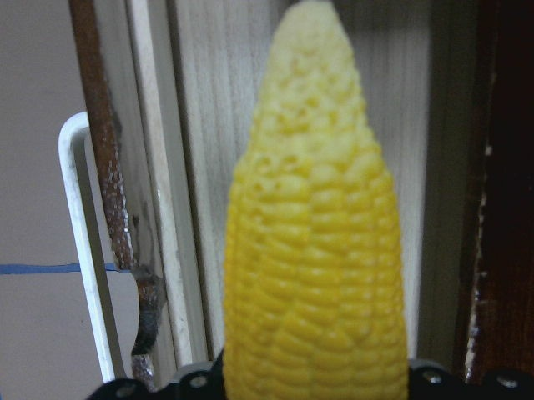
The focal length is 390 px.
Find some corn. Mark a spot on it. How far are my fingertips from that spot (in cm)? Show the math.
Where the fingertips would meet: pixel (299, 340), depth ≈ 16.0 cm
Corn: pixel (314, 320), depth ≈ 10.3 cm
Ahead = object depth - fingertip depth = 10.3 - 16.0 = -5.7 cm
Right of the fingertips ≈ -0.1 cm
Down from the fingertips ≈ -2.6 cm
Straight-line distance = √(ahead² + right² + down²) = √((-5.7)² + (-0.1)² + (-2.6)²) = 6.3 cm
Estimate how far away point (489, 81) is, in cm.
14.7
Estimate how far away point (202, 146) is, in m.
0.200
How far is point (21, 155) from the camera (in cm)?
33.2
